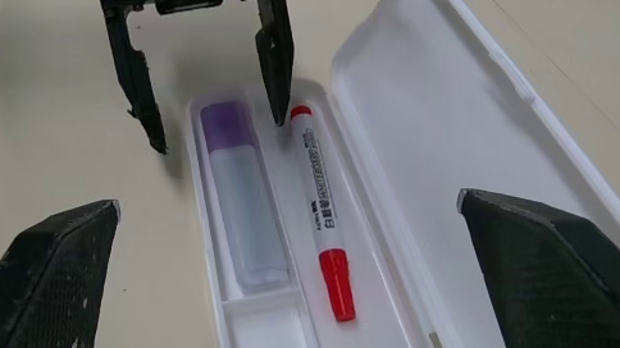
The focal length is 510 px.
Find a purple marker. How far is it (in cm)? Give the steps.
Pixel: (247, 213)
Edge pixels: (219, 202), (266, 190)
Apparent size = √((266 − 219)² + (202 − 190)²) = 49 px
Physical size ≈ 2.6 cm
Distance = focal length × physical size ÷ apparent size = 510 × 2.6 ÷ 49 = 27.1 cm
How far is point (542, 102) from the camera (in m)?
0.185
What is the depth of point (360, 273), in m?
0.243
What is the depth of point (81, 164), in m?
0.286
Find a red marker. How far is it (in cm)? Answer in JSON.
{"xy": [317, 184], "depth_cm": 26.8}
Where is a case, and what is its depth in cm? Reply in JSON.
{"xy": [433, 117], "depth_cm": 23.6}
